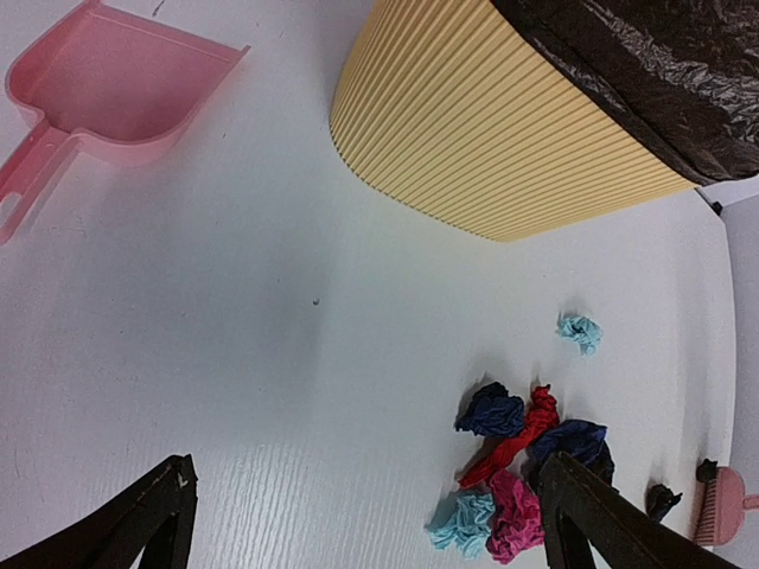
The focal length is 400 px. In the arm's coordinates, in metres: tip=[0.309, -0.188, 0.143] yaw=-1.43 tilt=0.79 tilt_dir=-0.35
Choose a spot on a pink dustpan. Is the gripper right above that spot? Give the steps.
Pink dustpan: pixel (112, 85)
Spot straight below the gripper: (262, 421)
Error right in the image ≈ -0.124 m
Error up in the image ≈ 0.203 m
Image right, in the arm's axes = (cos(yaw), sin(yaw)) = (cos(-1.43), sin(-1.43)) = (0.140, -0.990)
Image up, in the arm's axes = (-sin(yaw), cos(yaw)) = (0.990, 0.140)
Move = error right × image right + error up × image up = -0.124 × (0.140, -0.990) + 0.203 × (0.990, 0.140) = (0.184, 0.151) m
New position = tip + move = (0.309, -0.188) + (0.184, 0.151) = (0.493, -0.037) m
Distance to move = √(0.184² + 0.151²) = 0.238 m
Lined up (within 0.02 m)? 0.238 ≥ 0.02, so no
